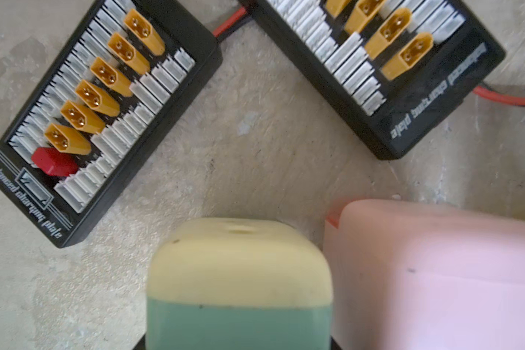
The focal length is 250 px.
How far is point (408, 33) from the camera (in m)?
0.120
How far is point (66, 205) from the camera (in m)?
0.144
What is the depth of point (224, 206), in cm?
15.2
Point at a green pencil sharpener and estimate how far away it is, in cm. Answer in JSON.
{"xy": [236, 325], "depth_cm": 6.2}
